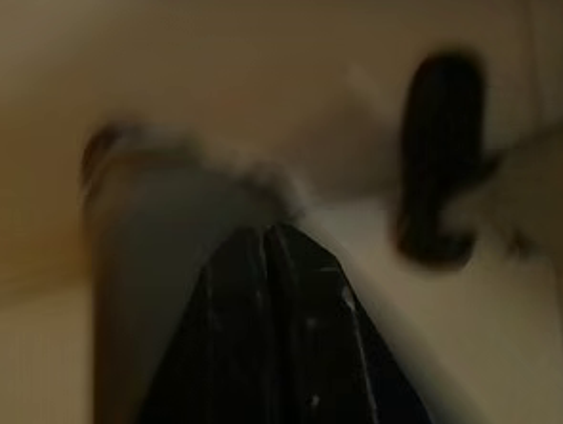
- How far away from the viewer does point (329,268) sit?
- Around 3.6 in.
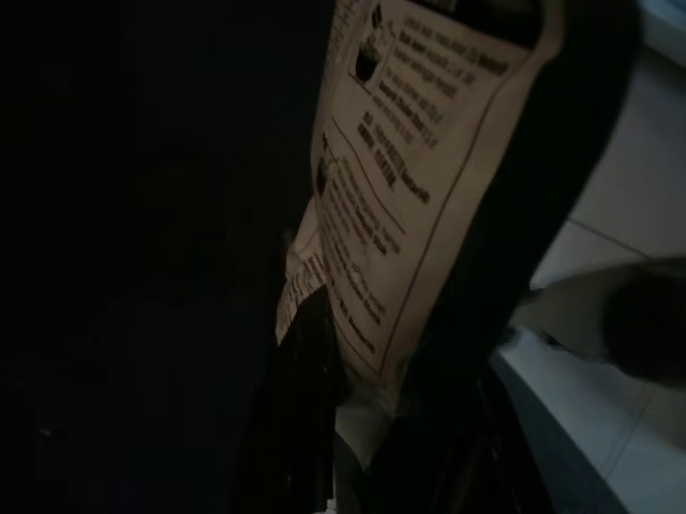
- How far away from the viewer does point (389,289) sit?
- Around 2.4 in.
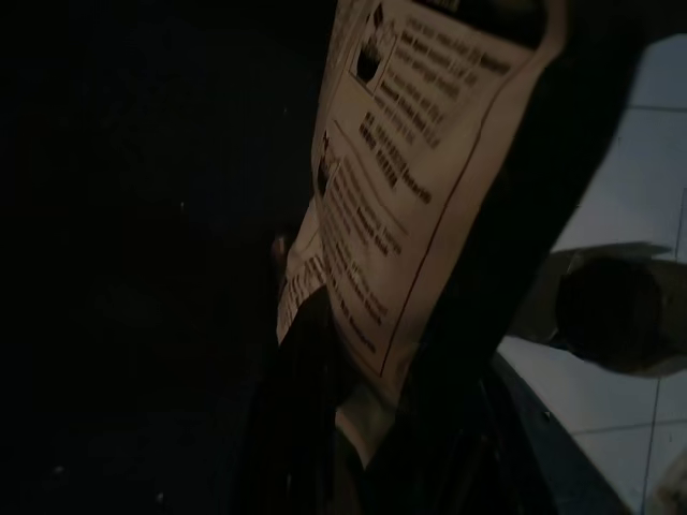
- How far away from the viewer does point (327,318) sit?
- Around 3.2 in.
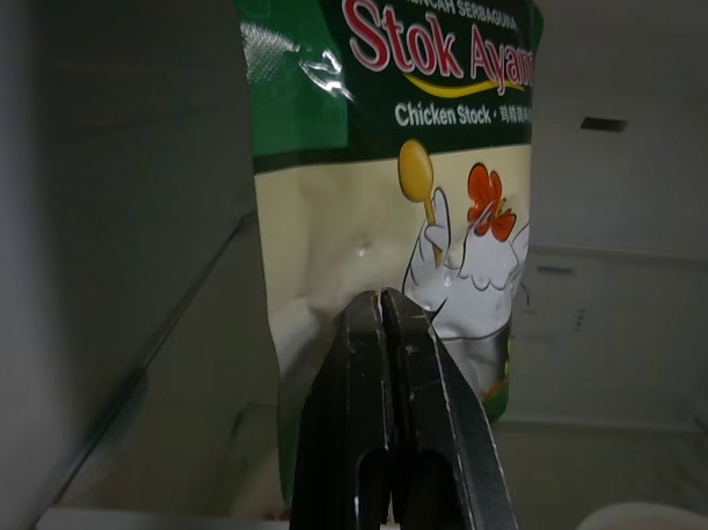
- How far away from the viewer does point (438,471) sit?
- Around 2.6 in.
